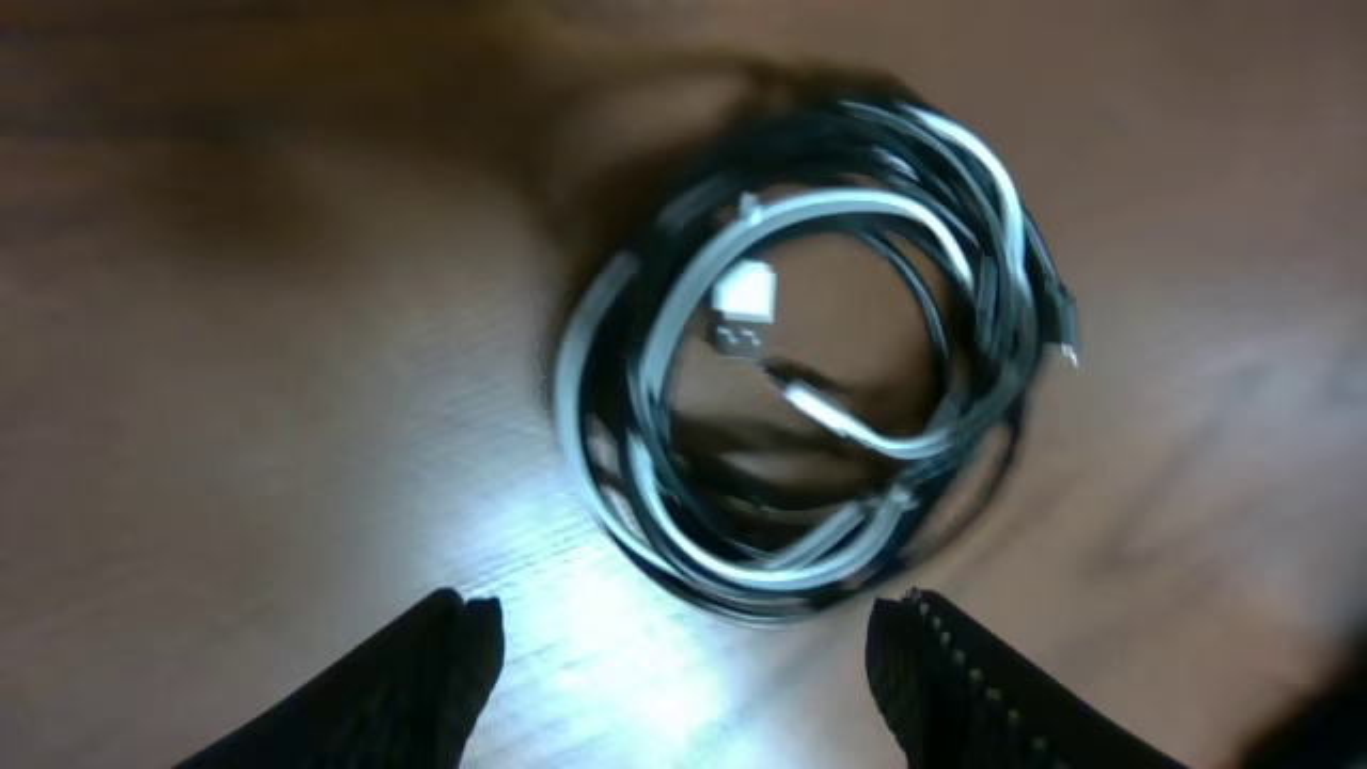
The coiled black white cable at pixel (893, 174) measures 146 mm across.
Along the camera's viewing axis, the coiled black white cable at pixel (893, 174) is 186 mm out.
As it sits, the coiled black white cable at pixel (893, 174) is 18 mm tall.
